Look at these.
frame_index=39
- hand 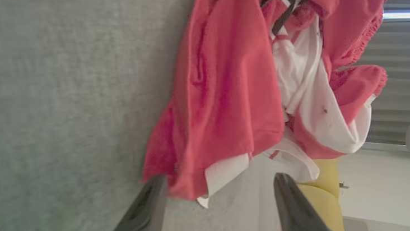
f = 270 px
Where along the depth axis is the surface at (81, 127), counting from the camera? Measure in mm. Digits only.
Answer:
99
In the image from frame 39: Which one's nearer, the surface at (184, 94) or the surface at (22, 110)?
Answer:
surface at (22, 110)
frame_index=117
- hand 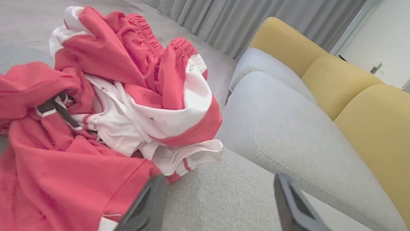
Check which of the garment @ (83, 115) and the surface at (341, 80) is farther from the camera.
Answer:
surface at (341, 80)
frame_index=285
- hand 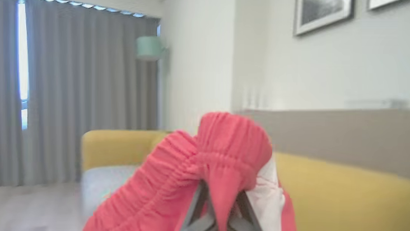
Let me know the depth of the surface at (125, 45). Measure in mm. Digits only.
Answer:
3573
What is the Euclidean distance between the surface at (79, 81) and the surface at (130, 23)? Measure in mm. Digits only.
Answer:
948
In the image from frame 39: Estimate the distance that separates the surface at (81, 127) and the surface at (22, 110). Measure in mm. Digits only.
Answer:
20
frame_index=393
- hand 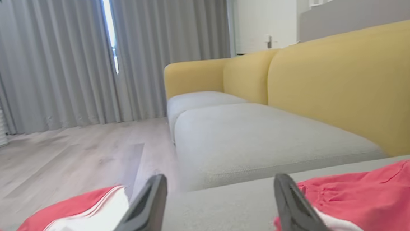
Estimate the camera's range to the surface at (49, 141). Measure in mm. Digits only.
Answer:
2911
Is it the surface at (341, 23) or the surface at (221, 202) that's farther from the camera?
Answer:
surface at (341, 23)
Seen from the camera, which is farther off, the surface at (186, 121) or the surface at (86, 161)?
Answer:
surface at (86, 161)
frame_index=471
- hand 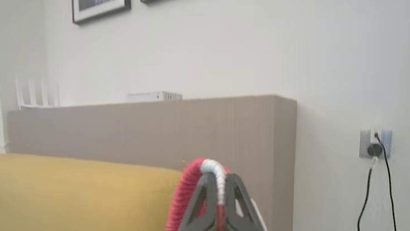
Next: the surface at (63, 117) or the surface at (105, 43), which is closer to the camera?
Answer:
surface at (63, 117)
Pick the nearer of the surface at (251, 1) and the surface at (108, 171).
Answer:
surface at (108, 171)
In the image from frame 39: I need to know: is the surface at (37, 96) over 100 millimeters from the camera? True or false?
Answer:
False.
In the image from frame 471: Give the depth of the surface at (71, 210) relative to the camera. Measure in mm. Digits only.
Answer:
715
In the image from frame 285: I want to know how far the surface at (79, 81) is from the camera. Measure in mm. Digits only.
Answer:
3336
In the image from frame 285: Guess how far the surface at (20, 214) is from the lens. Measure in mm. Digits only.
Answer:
2126
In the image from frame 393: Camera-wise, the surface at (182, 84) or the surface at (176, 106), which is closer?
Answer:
surface at (176, 106)
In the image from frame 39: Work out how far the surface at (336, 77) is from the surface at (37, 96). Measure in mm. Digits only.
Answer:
214
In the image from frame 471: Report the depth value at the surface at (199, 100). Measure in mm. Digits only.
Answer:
888
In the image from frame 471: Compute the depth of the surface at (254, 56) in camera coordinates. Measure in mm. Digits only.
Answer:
1090
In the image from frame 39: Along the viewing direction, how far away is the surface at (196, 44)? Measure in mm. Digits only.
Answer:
145
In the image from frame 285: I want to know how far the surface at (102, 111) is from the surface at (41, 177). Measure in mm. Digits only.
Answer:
1037
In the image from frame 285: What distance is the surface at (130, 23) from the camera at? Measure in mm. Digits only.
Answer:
3611
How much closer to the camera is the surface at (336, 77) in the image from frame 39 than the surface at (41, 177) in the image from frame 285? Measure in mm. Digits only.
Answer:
2881
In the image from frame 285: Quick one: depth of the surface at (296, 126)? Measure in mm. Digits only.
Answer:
1358
